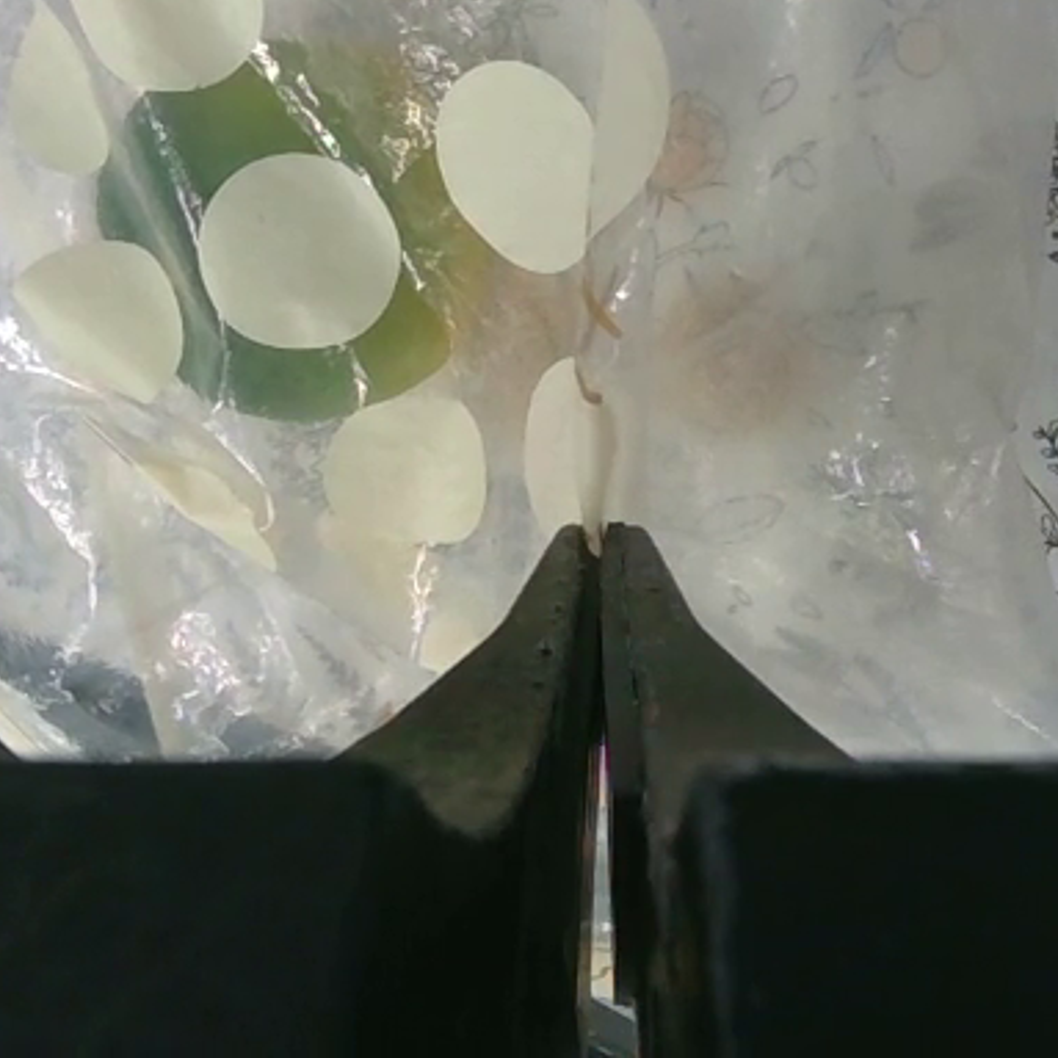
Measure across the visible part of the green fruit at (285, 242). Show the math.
Physical size ≈ 5.5 cm
Edge pixels: (224, 80), (351, 413)
Size in pixels = √((351 - 224)² + (413 - 80)²) = 356 px
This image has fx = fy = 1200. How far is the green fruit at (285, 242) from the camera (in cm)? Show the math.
Depth = focal length × physical size / size in pixels = 1200 × 5.5 / 356 = 18.5 cm
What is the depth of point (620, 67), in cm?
19.5
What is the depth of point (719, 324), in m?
0.209
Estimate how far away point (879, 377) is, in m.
0.203
